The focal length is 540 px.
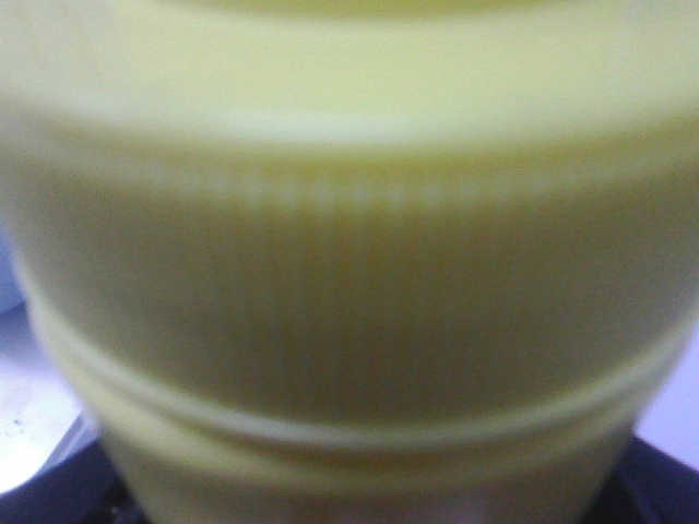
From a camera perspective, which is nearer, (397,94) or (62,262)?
(62,262)

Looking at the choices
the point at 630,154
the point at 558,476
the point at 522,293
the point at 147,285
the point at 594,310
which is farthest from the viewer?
the point at 630,154

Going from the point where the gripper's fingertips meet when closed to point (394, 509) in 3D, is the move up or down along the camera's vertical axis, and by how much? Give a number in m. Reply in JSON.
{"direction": "down", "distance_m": 0.020}

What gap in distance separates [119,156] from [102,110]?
0.090 ft

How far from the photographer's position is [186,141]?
0.642 ft

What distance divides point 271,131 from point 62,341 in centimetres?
11.4

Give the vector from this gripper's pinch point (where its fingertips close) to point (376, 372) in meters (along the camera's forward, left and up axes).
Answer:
(0.023, -0.005, 0.000)

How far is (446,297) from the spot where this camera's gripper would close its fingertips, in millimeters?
29

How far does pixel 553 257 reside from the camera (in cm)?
17.9

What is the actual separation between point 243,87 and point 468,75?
0.10m

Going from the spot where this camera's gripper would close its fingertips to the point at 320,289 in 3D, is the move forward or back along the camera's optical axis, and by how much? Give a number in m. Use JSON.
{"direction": "forward", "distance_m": 0.031}

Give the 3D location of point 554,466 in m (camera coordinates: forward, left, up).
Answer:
(0.106, -0.041, -0.043)

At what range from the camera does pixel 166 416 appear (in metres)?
0.13

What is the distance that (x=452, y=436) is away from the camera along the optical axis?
81 millimetres

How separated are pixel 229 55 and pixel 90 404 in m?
0.17

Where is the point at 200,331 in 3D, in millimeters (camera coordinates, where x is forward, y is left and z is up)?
(150, 41, -23)

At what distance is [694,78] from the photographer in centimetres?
25.7

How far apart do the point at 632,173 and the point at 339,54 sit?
0.463 feet

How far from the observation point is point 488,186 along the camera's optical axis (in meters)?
0.18

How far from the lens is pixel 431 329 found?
0.468 ft

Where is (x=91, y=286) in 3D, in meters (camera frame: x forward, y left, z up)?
(0.189, 0.089, -0.013)

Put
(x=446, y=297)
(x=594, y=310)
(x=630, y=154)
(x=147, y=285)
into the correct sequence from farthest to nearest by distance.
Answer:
(x=630, y=154), (x=594, y=310), (x=147, y=285), (x=446, y=297)

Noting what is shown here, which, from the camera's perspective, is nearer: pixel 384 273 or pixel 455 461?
pixel 455 461

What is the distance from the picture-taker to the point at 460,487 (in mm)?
73

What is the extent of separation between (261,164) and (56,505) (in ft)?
0.41

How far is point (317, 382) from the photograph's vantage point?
0.14 metres

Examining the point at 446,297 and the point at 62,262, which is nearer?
the point at 446,297
